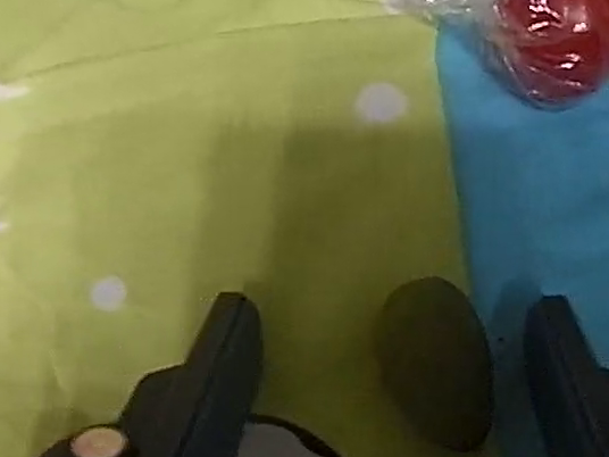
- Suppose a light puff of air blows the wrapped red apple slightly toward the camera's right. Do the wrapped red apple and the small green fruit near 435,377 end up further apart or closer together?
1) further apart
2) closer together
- 1
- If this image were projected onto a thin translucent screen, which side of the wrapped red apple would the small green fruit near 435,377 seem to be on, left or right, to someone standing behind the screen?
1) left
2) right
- 2
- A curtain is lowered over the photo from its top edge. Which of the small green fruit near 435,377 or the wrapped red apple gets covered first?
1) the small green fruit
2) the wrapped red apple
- 2
